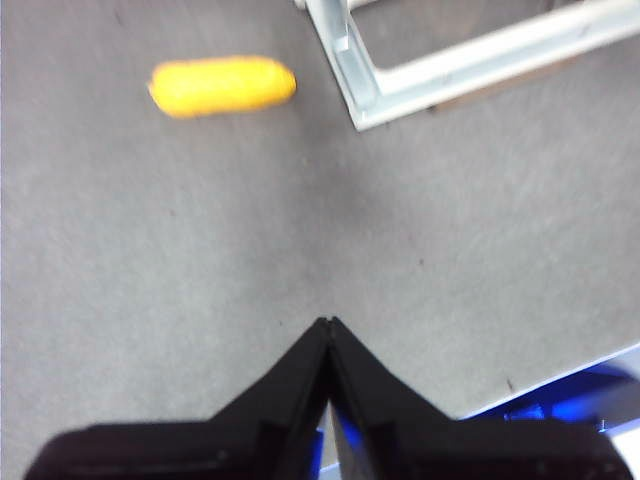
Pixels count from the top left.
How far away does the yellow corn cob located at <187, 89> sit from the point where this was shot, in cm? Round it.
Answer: Roughly 42 centimetres.
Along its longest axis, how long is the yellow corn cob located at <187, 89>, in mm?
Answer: Around 136 millimetres, longest side.
